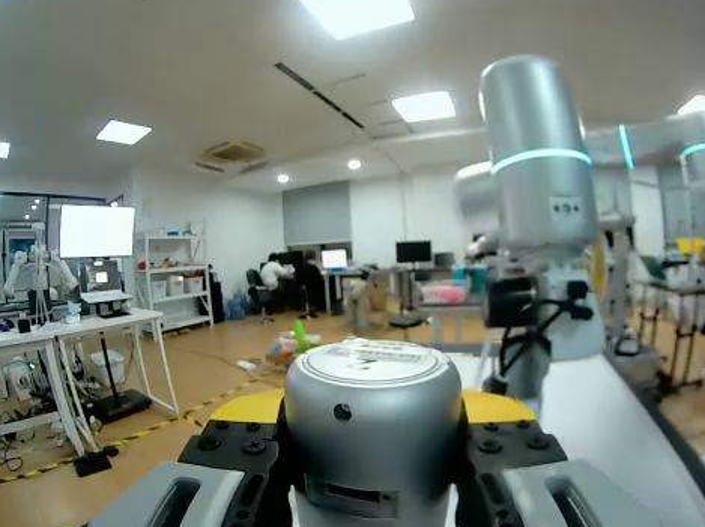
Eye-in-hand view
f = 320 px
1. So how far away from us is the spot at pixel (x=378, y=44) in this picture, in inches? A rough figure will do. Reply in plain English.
Measured from the camera, the spot at pixel (x=378, y=44) is 81 in away.
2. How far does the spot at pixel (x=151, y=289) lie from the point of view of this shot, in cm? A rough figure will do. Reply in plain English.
From the lens, the spot at pixel (x=151, y=289) is about 390 cm away.
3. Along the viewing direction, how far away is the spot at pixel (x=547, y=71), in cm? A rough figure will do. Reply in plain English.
The distance from the camera to the spot at pixel (x=547, y=71) is 21 cm.
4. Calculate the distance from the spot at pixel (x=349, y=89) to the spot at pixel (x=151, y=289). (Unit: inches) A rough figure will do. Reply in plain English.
The straight-line distance between the spot at pixel (x=349, y=89) and the spot at pixel (x=151, y=289) is 145 in.
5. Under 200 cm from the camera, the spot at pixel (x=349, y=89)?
No.
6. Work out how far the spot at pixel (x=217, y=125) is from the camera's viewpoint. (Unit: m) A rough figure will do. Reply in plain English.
The camera is separated from the spot at pixel (x=217, y=125) by 3.23 m.
